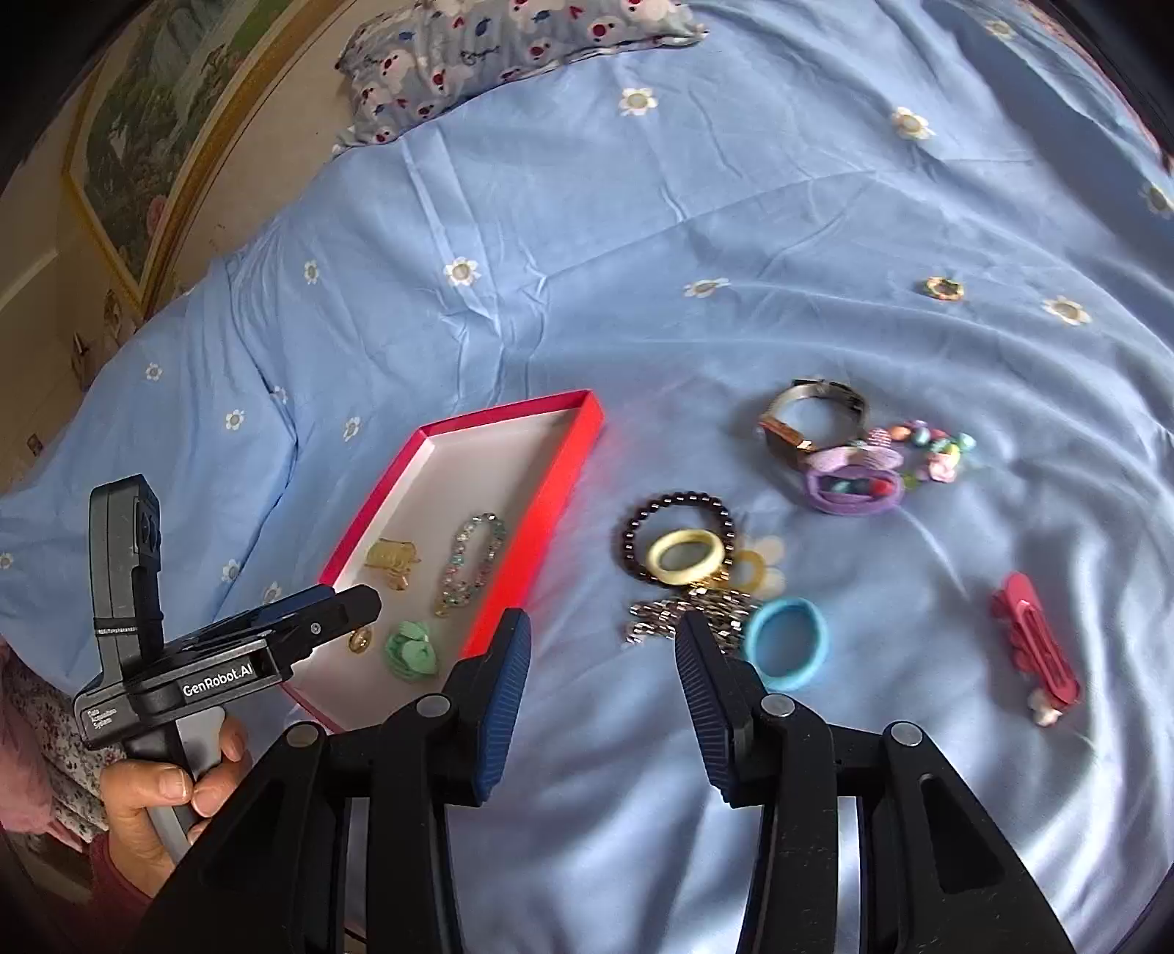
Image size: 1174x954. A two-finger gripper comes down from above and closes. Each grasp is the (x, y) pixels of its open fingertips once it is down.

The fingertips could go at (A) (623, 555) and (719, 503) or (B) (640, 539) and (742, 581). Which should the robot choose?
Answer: B

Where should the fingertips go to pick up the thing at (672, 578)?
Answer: [[633, 586], [738, 531]]

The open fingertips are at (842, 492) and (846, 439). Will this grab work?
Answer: Yes

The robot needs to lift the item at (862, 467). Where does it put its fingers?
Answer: [[851, 492], [853, 436]]

